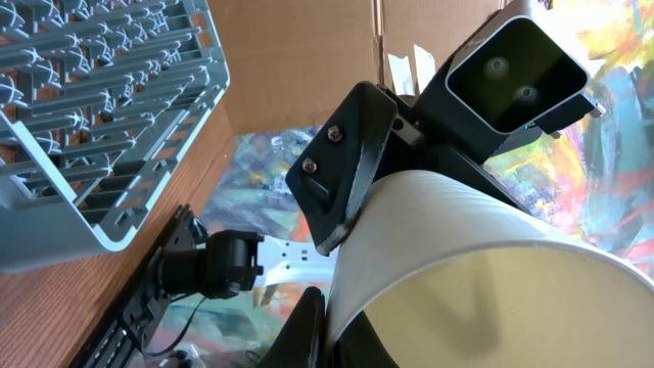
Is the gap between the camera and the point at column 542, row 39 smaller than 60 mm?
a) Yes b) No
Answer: b) No
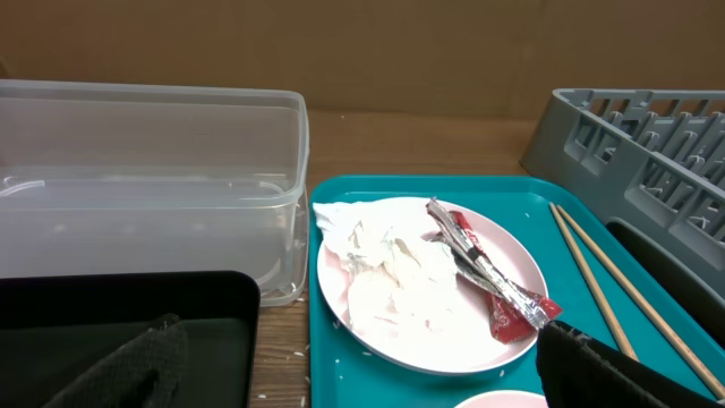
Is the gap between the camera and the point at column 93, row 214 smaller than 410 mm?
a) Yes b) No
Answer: a) Yes
